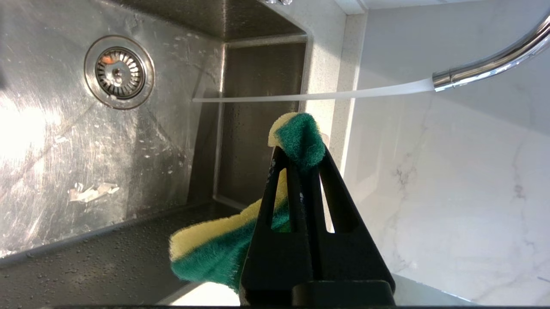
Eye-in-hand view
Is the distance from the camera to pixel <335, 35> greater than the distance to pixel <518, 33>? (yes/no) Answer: yes
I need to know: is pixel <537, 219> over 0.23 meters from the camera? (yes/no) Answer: yes
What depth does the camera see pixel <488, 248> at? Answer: 0.58 meters
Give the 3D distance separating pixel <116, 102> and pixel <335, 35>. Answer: 0.49 meters
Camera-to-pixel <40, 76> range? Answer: 0.37 meters
